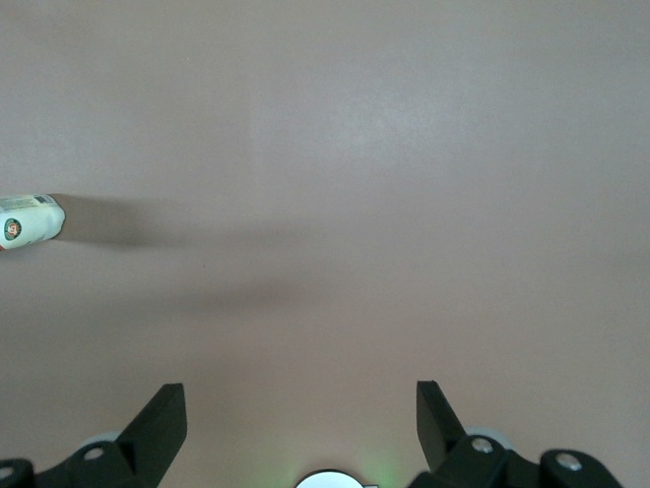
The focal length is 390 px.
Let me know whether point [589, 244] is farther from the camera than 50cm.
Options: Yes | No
Yes
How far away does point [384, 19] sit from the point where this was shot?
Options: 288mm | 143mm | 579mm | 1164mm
579mm
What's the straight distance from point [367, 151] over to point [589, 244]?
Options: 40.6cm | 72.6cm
40.6cm
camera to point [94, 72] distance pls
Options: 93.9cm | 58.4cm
58.4cm
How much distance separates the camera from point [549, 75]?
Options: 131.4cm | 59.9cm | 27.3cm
59.9cm
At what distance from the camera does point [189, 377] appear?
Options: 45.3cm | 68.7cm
68.7cm
